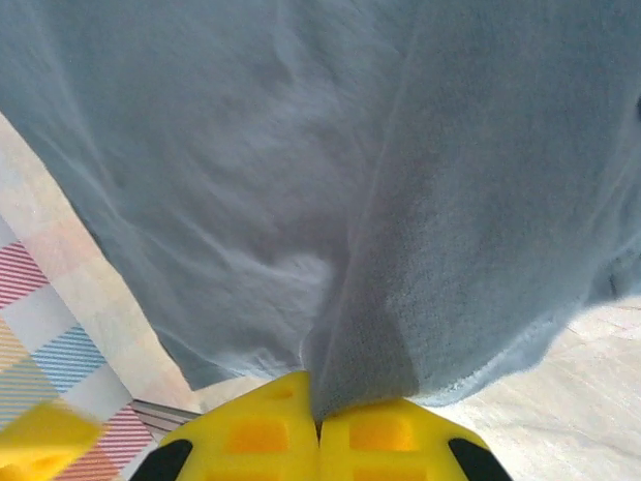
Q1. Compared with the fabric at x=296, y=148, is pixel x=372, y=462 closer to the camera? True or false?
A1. true

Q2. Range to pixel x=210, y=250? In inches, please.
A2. 11.3 inches, roughly.

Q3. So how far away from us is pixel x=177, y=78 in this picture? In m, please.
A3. I'd say 0.224 metres.

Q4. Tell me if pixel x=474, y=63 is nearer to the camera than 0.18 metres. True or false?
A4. true

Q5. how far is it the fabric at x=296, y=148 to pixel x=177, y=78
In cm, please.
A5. approx 8.5 centimetres

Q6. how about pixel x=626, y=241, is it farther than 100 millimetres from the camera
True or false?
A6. true

